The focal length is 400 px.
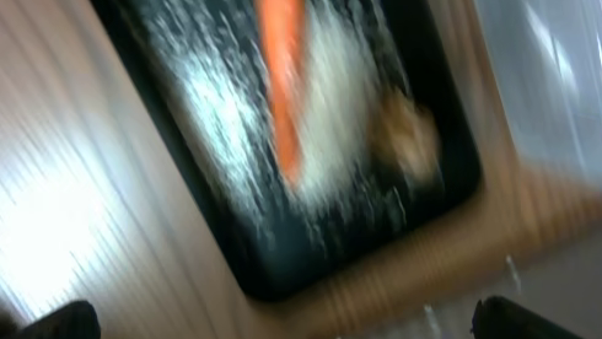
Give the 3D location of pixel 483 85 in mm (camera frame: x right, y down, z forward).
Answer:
(145, -67, 322)

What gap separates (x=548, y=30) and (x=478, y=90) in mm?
75

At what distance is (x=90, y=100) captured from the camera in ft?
0.842

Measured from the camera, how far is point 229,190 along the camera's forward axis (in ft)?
0.931

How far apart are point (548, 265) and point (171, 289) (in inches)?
12.89

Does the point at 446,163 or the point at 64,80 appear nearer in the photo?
the point at 64,80

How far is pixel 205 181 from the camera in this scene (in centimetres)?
27.9

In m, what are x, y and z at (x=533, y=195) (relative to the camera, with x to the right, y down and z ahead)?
(0.201, 0.023, 0.350)

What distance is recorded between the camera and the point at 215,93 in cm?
27.2

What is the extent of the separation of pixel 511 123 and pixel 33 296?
0.381 metres

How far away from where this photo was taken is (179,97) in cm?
26.7

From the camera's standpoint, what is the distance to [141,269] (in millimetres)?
279

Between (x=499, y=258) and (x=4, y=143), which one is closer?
(x=4, y=143)

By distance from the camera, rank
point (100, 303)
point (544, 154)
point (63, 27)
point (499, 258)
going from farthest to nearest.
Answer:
point (499, 258)
point (544, 154)
point (100, 303)
point (63, 27)

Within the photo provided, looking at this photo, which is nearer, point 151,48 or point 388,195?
point 151,48

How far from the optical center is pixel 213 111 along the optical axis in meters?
0.273

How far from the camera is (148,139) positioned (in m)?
0.268

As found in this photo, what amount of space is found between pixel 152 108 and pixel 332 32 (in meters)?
0.134

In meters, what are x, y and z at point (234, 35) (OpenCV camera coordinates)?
(-0.045, -0.091, 0.269)

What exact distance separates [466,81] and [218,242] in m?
0.226

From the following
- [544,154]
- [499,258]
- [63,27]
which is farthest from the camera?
[499,258]

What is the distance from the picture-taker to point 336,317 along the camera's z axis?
12.60 inches

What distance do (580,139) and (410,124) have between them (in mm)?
107
